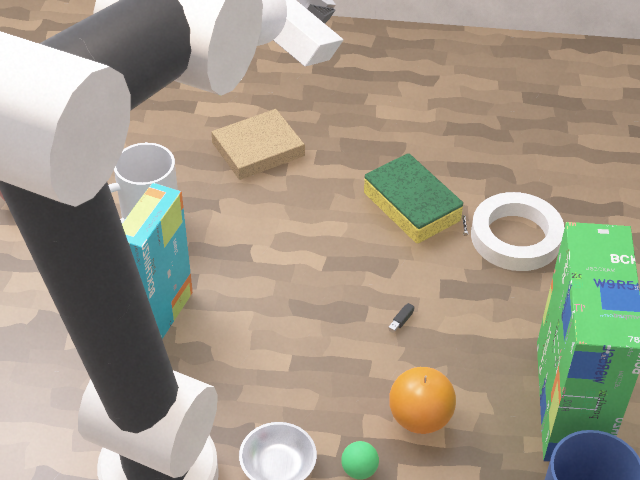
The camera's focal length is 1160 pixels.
The box at x=589, y=334 has a depth from the camera of 3.6 ft.
The plug at x=401, y=317 has a depth from the camera of 4.5 ft.
The spot at pixel x=431, y=185 has a depth from the camera of 4.9 ft.
The spot at pixel x=501, y=247 has a depth from the camera of 4.7 ft.
The spot at pixel x=376, y=67 has a depth from the camera of 5.6 ft.
The spot at pixel x=273, y=16 has a depth from the camera of 3.4 ft.
